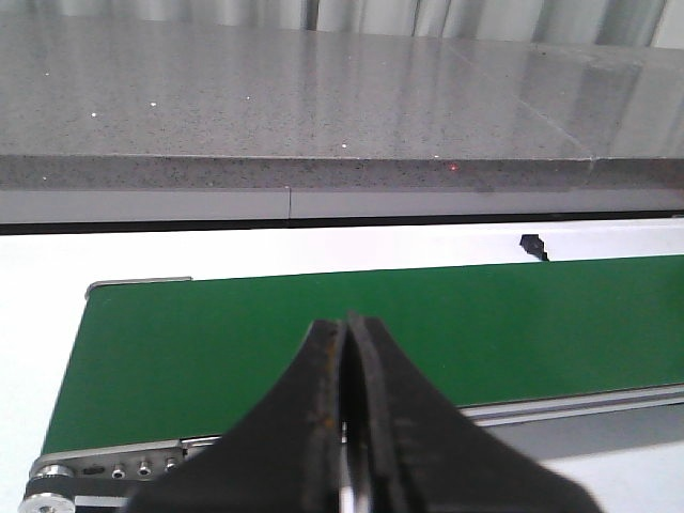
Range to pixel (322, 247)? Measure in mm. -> 610 millimetres.
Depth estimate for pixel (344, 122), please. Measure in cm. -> 69.0 centimetres.
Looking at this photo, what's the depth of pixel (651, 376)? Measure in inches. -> 15.0 inches.
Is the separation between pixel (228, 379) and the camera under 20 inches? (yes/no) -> Yes.
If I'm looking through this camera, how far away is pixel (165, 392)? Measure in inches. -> 13.3 inches.
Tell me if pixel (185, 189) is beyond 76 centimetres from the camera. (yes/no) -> No.
